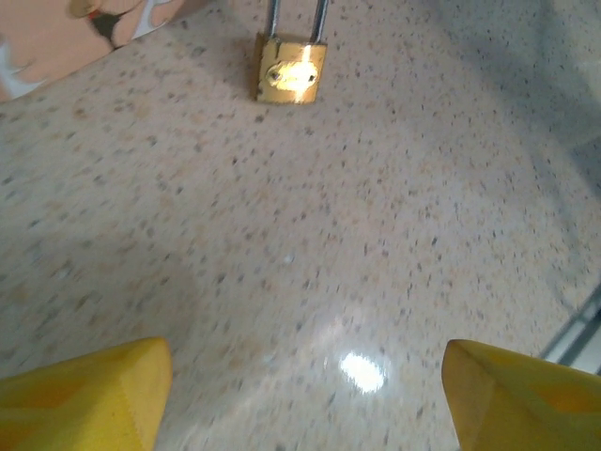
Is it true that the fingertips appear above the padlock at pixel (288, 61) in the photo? no
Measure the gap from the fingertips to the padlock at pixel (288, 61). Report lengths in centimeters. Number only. 11.2
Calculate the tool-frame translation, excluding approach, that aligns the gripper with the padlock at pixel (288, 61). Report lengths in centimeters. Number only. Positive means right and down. -0.8, -6.5
